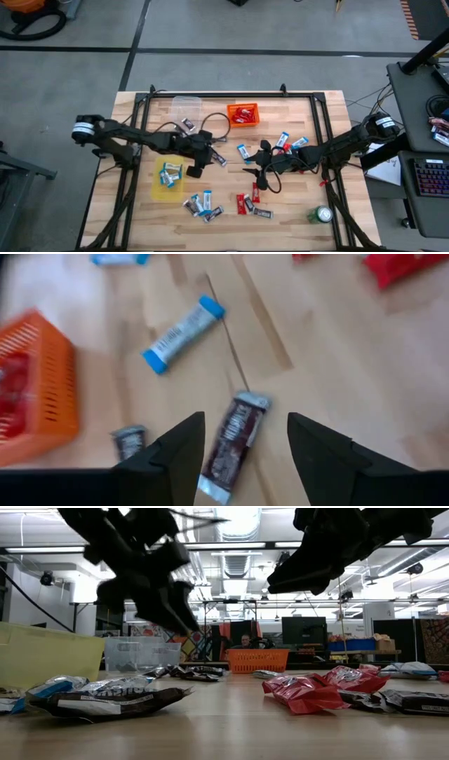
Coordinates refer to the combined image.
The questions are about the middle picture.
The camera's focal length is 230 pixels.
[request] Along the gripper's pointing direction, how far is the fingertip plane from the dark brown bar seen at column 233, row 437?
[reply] Roughly 0.060 m.
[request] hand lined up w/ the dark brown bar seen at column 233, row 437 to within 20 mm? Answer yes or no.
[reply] no
